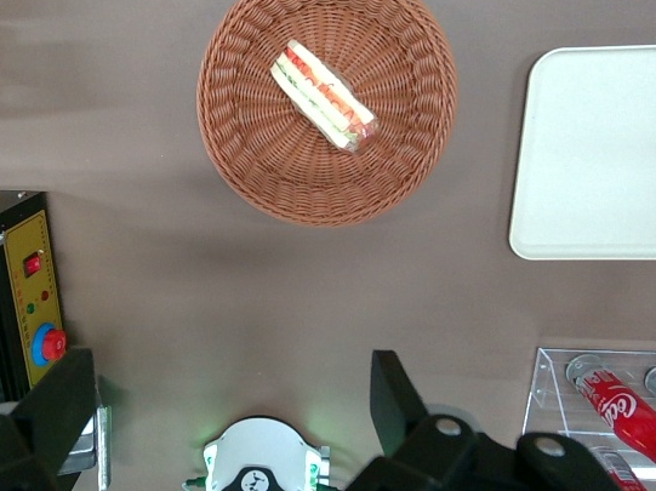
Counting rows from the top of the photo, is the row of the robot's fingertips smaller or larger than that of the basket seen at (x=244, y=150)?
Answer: larger
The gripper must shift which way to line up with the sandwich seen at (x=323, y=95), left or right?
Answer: right
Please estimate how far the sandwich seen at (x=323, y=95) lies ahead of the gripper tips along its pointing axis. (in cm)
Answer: approximately 35.3 cm
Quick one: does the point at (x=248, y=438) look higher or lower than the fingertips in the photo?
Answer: lower
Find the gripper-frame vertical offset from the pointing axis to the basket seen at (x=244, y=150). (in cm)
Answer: up: 4.9 cm
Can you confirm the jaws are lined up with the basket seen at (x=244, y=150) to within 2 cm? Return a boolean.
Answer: false
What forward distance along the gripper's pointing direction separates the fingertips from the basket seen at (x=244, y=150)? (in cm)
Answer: approximately 44.5 cm
